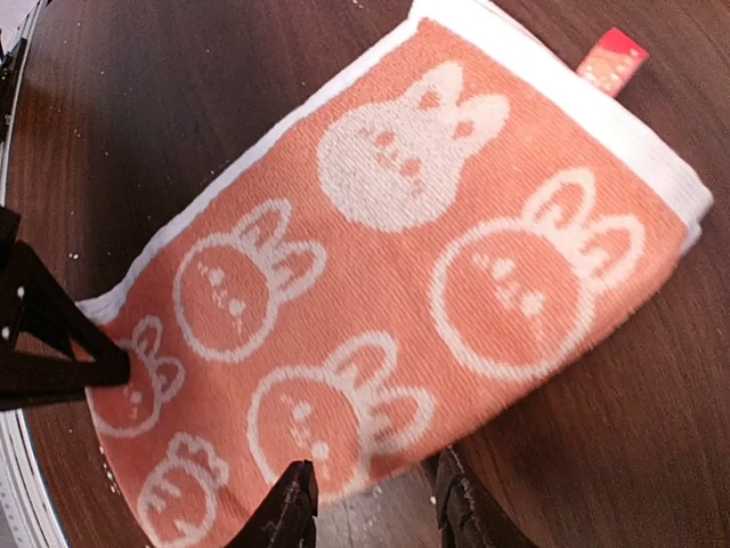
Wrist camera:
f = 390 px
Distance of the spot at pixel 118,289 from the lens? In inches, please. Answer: I'd estimate 6 in.
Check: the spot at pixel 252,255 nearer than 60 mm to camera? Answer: no
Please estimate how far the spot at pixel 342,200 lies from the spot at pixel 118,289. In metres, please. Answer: My estimate is 0.12 m.
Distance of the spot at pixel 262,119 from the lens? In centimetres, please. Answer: Maybe 16 cm.
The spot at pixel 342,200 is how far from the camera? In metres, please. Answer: About 0.13 m from the camera.
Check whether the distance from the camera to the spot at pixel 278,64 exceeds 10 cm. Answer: yes
